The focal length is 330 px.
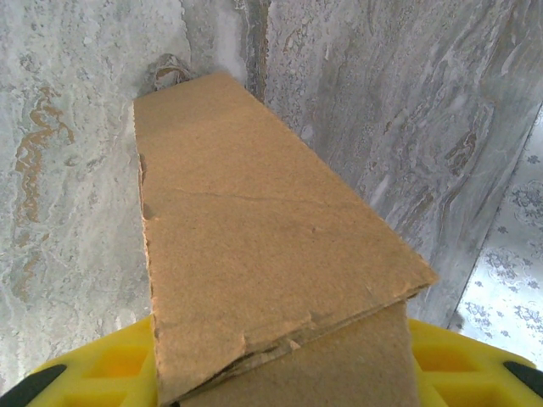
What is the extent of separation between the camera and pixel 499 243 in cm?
50.1

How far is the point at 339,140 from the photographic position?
0.847 ft

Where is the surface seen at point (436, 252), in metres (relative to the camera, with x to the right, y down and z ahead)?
(0.216, 0.065, 0.444)

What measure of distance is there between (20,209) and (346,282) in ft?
0.585

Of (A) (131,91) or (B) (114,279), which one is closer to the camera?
(A) (131,91)

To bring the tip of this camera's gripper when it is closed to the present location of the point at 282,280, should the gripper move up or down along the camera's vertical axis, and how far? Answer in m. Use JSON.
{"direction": "up", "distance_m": 0.019}

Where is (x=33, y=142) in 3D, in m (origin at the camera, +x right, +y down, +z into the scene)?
(-0.116, -0.029, 0.158)

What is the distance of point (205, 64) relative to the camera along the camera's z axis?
0.181 m

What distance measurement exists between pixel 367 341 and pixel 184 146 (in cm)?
8.5

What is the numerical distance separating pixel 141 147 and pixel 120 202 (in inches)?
3.51

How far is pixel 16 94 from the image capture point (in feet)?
0.480

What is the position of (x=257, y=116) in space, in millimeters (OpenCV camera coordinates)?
(-7, -33, 127)

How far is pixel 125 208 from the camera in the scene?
197 millimetres

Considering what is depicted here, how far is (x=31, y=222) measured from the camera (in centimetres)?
17.5

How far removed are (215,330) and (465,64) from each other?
1.061 feet

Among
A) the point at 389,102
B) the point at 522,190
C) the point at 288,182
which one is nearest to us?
the point at 288,182

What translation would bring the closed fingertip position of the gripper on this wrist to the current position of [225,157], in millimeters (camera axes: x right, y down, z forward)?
(-17, -50, 12)

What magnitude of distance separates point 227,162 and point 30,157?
0.395 feet

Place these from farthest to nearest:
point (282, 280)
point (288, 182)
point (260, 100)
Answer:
point (260, 100) → point (288, 182) → point (282, 280)

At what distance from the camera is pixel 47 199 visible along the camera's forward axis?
17.3 centimetres

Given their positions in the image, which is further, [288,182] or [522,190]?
[522,190]

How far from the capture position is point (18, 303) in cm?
19.2

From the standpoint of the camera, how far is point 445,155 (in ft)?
1.125

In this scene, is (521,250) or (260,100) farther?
(521,250)

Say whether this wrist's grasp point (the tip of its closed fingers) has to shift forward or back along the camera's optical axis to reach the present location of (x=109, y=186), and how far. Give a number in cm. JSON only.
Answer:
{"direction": "forward", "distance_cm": 9.3}

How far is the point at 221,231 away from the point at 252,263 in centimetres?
1.3

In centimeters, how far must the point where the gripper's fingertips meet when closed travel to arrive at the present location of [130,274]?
16.2
